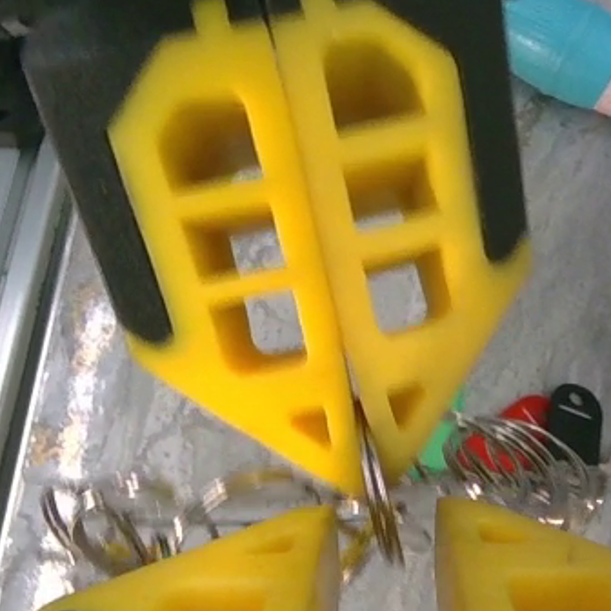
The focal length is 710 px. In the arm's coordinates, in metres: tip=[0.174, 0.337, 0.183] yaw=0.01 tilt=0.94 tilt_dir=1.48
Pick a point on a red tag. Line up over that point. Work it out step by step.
Red tag: at (510, 440)
Going straight down, the gripper lands at: (329, 606)
Gap right in the image ≈ 0.062 m
Gap up in the image ≈ 0.051 m
Image right, in the arm's axes = (cos(yaw), sin(yaw)) = (cos(0.01), sin(0.01)) = (1.000, 0.010)
Image up, in the arm's axes = (-sin(yaw), cos(yaw)) = (-0.010, 1.000)
Move = gap right × image right + gap up × image up = 0.062 × (1.000, 0.010) + 0.051 × (-0.010, 1.000) = (0.061, 0.052) m
New position = tip + move = (0.174, 0.337) + (0.061, 0.052) = (0.235, 0.389) m
Distance to move = √(0.061² + 0.052²) = 0.080 m
Lined up already (within 0.02 m)? 0.080 ≥ 0.02, so no
